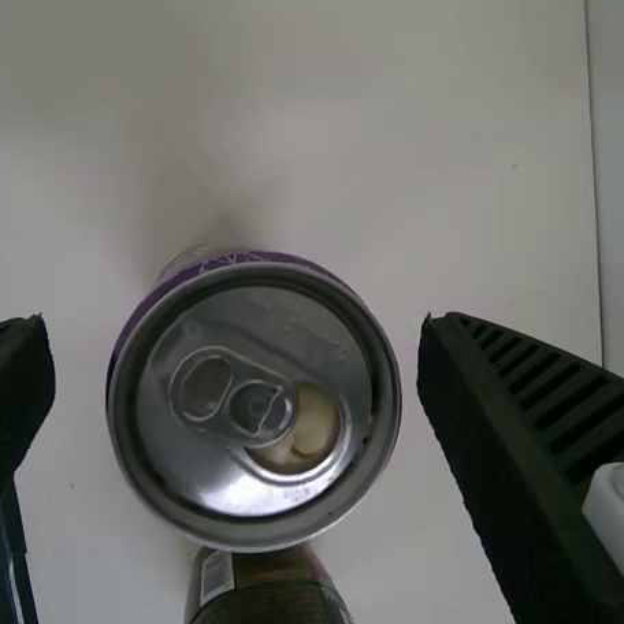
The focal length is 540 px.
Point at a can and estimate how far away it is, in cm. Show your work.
Pixel: (253, 390)
Edges: (166, 520), (337, 279)
Apparent size = sqrt((337 - 166)^2 + (520 - 279)^2) = 296 px
Physical size: about 5.5 cm
Depth = focal length * physical size / apparent size = 540 * 5.5 / 296 = 10.0 cm
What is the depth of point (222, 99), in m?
0.238
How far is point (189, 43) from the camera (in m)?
0.234
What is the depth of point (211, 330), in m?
0.095
